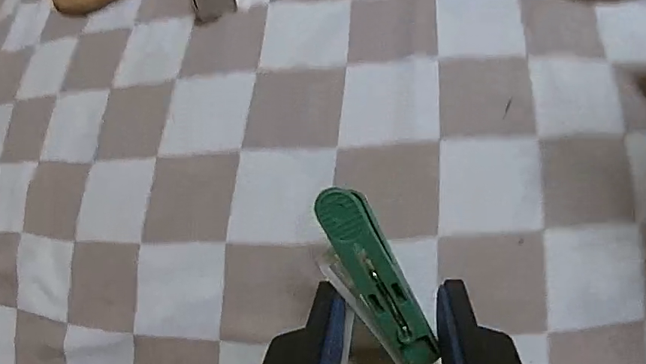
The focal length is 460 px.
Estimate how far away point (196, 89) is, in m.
0.191
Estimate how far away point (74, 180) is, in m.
0.181
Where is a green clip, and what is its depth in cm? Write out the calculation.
Pixel: (343, 213)
Edges: (354, 288), (399, 266)
Apparent size = sqrt((399 - 354)**2 + (288 - 266)**2) = 50 px
Real size ~ 1.3 cm
Depth = focal length * real size / apparent size = 460 * 1.3 / 50 = 12.0 cm
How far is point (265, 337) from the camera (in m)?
0.156
